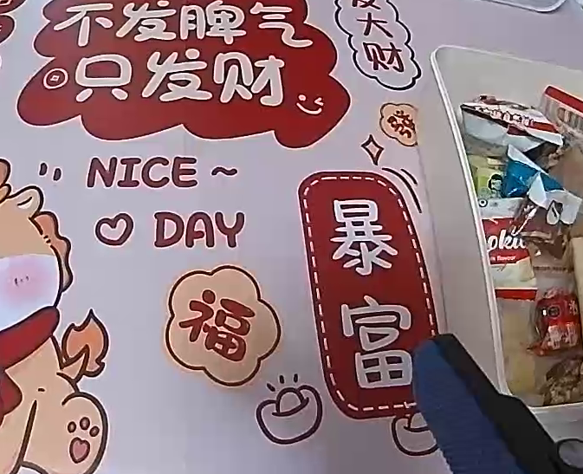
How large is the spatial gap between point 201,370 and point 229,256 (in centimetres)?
9.2

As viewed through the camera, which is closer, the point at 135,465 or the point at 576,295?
the point at 135,465

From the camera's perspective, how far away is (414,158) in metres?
0.483

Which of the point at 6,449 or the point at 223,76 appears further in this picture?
the point at 223,76

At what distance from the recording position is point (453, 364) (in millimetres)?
103

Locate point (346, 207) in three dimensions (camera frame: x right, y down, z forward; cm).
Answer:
(4.6, -2.4, 44.2)

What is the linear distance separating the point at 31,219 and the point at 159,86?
183 millimetres

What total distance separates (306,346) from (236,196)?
0.137m

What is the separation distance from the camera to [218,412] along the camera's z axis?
0.338 meters

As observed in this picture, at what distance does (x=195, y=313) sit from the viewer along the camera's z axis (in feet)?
1.221

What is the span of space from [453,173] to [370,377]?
161 mm

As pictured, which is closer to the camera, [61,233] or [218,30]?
[61,233]

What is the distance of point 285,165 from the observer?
0.454m

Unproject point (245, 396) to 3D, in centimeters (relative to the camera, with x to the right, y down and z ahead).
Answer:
(-2.8, 10.8, 34.7)

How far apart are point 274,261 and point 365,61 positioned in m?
0.267

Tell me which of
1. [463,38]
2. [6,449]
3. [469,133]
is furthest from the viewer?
[463,38]

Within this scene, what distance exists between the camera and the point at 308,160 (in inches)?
18.19

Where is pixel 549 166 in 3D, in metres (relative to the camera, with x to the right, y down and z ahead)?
(0.237, -0.058, 0.441)

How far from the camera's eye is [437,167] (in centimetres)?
43.3

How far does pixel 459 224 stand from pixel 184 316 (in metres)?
0.208

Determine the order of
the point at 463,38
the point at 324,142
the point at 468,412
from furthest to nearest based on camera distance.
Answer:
1. the point at 463,38
2. the point at 324,142
3. the point at 468,412

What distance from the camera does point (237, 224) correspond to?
1.366 feet

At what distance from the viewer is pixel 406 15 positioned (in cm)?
61.0
